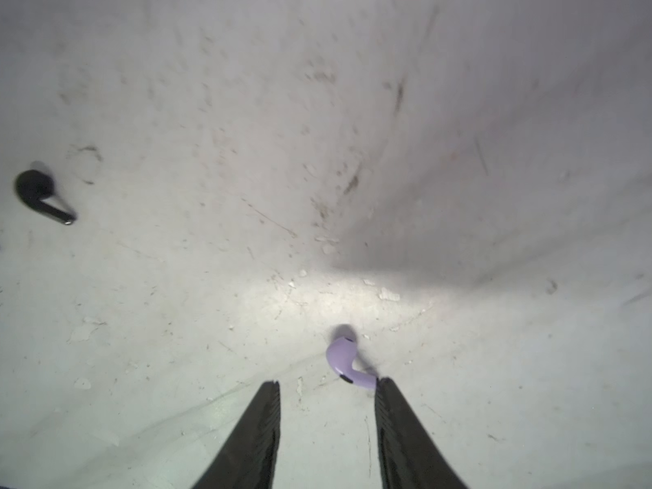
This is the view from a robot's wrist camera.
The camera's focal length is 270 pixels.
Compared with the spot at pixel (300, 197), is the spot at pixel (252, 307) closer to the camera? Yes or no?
no
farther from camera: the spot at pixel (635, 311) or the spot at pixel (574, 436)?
spot at pixel (574, 436)
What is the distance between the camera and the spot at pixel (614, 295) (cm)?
11.3
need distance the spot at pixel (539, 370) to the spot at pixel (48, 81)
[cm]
27.7
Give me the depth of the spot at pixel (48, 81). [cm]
13.8
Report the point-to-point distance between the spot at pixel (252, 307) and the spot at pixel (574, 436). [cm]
17.0
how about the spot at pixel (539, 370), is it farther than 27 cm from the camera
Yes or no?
no
